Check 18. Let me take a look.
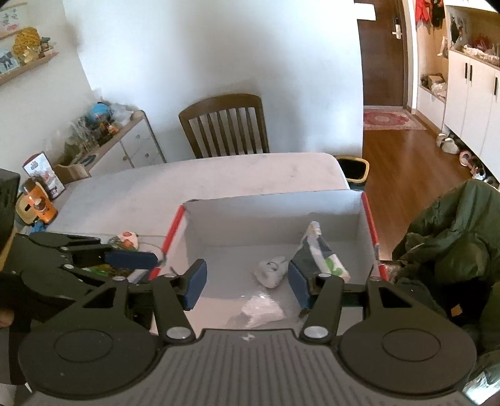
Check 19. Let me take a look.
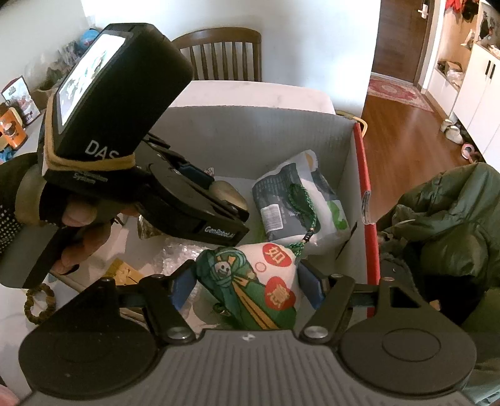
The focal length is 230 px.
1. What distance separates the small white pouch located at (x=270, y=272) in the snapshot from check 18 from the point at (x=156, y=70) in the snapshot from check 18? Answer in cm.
124.1 centimeters.
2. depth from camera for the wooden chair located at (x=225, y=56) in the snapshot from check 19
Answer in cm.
94.0 centimeters.
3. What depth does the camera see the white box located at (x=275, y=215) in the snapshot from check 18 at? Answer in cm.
34.5 centimeters.
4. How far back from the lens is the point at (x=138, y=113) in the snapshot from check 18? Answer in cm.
121.5 centimeters.
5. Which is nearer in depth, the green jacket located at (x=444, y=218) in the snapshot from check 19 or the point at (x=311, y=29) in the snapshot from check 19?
The green jacket located at (x=444, y=218) in the snapshot from check 19.
